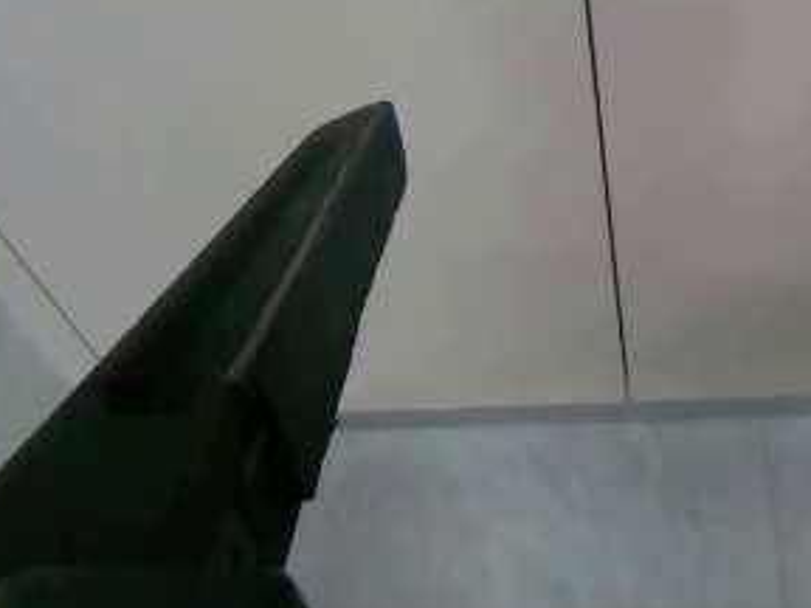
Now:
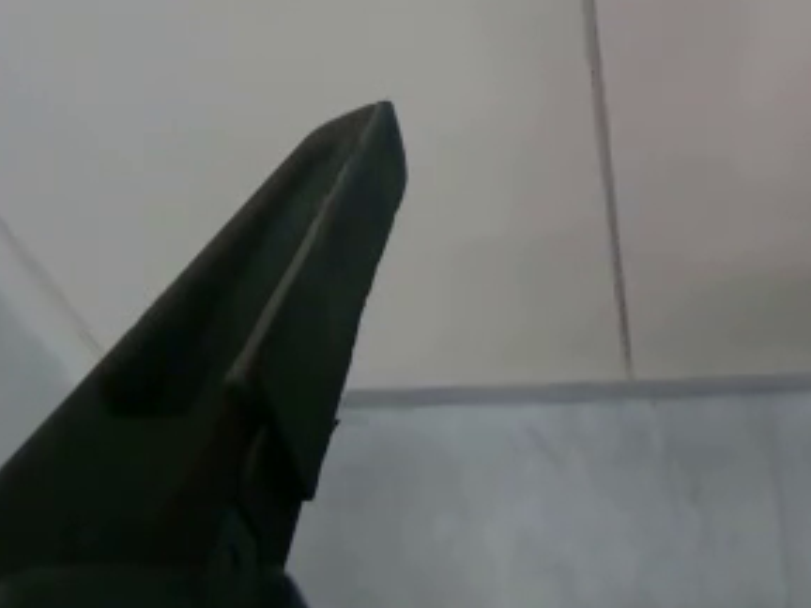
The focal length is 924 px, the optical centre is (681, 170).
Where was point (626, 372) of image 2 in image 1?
[624, 392]
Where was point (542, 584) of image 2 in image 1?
[540, 604]
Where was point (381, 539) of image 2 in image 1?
[380, 559]
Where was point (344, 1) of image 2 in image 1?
[353, 31]
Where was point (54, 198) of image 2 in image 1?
[64, 221]
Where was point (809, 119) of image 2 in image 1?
[804, 145]
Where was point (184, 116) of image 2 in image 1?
[193, 142]
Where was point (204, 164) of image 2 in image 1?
[212, 188]
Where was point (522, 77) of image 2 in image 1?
[524, 104]
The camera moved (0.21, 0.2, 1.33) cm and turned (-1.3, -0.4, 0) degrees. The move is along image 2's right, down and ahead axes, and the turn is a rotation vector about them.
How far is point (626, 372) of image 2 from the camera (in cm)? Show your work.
Match in image 1: (624, 392)
Lens distortion: small
Corrected for the turn = (624, 392) rotated by (1.3, 0.4, 0) degrees = (631, 370)
Parallax in x = 631 - 626 = 5 px, too small to triangulate
Depth ≈ 68.7 cm
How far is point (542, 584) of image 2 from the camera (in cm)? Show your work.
Match in image 1: (540, 604)
Lens distortion: small
Corrected for the turn = (540, 604) rotated by (1.3, 0.4, 0) degrees = (548, 578)
Parallax in x = 548 - 542 = 6 px, too small to triangulate
Depth ≈ 69.9 cm
